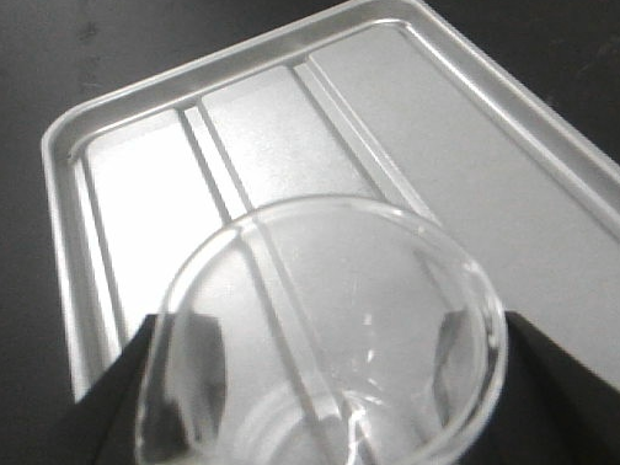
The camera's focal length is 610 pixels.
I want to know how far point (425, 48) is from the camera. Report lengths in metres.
0.253 m
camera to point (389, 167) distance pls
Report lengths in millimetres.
215 mm
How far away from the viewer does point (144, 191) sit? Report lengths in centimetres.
22.6 cm
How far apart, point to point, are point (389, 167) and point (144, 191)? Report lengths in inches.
3.5 in
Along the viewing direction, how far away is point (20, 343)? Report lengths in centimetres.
20.0 cm
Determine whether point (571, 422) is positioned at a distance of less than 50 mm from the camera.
no
